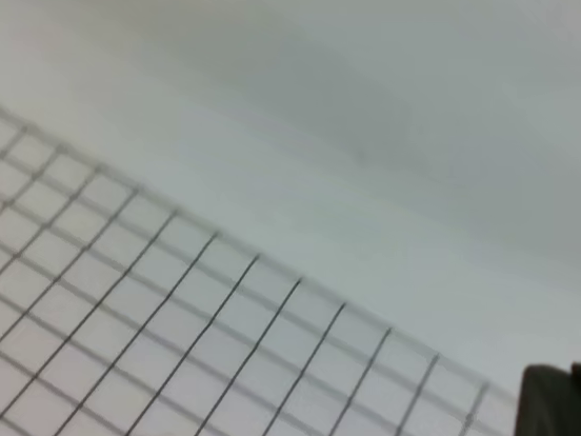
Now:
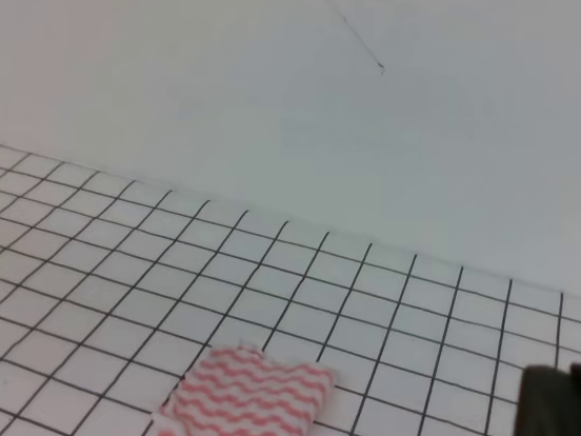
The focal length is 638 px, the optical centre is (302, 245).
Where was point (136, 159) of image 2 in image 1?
[97, 158]
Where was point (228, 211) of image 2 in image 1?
[192, 237]
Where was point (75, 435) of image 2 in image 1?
out of view
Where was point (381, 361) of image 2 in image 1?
out of view
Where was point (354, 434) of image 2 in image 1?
out of view
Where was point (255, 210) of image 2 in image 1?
[221, 241]
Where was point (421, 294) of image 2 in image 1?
[375, 392]
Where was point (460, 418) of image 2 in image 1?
out of view
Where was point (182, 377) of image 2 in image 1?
out of view
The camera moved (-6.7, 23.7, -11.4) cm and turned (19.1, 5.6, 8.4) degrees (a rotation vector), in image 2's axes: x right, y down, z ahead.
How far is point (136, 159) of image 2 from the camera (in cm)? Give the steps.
Same point in image 1: (97, 158)
Lens distortion: small
Without the rotation = (97, 158) rotated by (-19.1, -5.6, -8.4) degrees = (26, 411)
Shift in y = 411 - 159 = 252 px
Pixels from centre = 411 - 245 = 166 px
Depth = (focal length × move down - pixels from centre × move ahead) / shift = (638 × 23.7 - 166 × (-11.4)) / 252 = (15120.6 - (-1892.4)) / 252 = 17013 / 252 = 67.5 cm
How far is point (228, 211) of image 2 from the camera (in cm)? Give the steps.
Same point in image 1: (192, 237)
Lens distortion: small
Without the rotation = (192, 237) rotated by (-19.1, -5.6, -8.4) degrees = (134, 482)
Shift in y = 482 - 211 = 271 px
Pixels from centre = 482 - 245 = 237 px
Depth = (focal length × move down - pixels from centre × move ahead) / shift = (638 × 23.7 - 237 × (-11.4)) / 271 = (15120.6 - (-2701.8)) / 271 = 17822.4 / 271 = 65.8 cm
